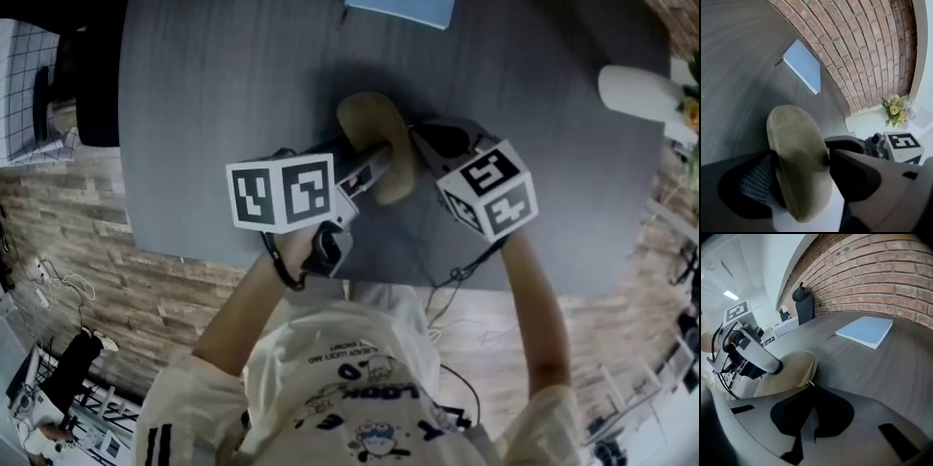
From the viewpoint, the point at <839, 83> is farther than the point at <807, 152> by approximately 0.591m.
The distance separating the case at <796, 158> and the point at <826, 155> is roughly 0.034m.
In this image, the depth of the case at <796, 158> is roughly 0.079m.
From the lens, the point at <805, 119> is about 0.101m away.
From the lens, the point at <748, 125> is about 0.091m away.
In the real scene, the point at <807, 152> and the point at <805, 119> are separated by 0.036m, point to point.
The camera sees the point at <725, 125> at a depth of 0.067m.
